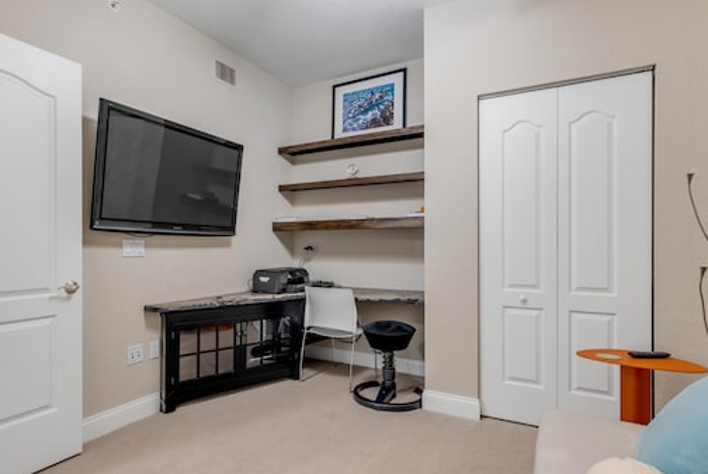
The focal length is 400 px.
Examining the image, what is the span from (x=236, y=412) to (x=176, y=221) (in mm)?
1389

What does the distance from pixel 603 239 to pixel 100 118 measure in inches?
118

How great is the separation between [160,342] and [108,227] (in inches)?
35.2

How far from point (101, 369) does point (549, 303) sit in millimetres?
2806

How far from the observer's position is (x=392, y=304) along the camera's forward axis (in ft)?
12.2

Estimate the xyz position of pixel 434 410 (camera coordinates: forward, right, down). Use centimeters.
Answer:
(281, 55, 120)

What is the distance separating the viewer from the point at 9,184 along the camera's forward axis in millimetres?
1767

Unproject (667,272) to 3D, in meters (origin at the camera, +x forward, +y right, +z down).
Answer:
(2.37, 1.69, 0.20)

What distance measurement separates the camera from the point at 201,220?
2.99 m

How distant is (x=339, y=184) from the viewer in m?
3.86

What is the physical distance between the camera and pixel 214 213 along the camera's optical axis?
10.2ft

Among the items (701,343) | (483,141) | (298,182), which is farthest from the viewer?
(298,182)

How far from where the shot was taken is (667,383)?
236 centimetres

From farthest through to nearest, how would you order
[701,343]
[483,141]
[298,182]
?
1. [298,182]
2. [483,141]
3. [701,343]

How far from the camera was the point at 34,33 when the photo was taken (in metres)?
2.07

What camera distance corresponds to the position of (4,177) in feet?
5.75

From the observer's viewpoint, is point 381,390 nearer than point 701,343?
No

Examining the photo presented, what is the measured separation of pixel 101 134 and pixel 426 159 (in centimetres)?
208

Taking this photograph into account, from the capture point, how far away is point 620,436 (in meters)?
1.51

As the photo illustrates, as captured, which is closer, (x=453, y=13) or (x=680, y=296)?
(x=680, y=296)

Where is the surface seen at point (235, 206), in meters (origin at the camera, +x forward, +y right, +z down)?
(3.30, -1.00, -0.25)

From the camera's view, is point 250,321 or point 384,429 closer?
point 384,429

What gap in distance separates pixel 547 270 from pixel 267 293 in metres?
2.09
